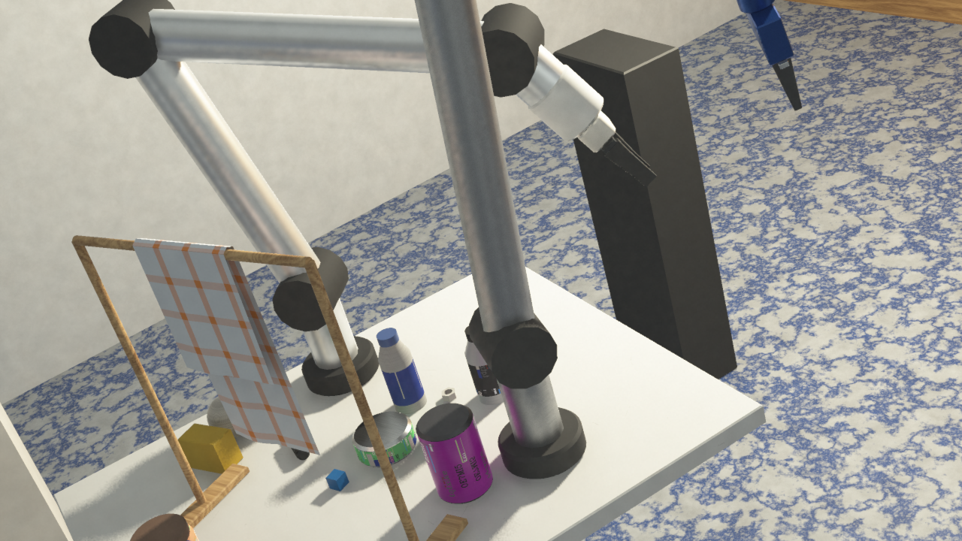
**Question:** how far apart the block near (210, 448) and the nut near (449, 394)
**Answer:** 1.1 feet

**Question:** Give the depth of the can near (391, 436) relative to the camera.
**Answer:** 5.3 feet

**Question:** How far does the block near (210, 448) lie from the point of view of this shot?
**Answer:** 5.5 feet

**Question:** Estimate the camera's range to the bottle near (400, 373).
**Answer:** 5.5 feet

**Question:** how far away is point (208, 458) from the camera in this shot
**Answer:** 5.6 feet

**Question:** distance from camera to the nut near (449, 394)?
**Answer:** 5.6 feet

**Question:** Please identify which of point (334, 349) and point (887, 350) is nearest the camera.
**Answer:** Point (334, 349)

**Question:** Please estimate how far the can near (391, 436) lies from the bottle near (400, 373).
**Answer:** 0.3 feet

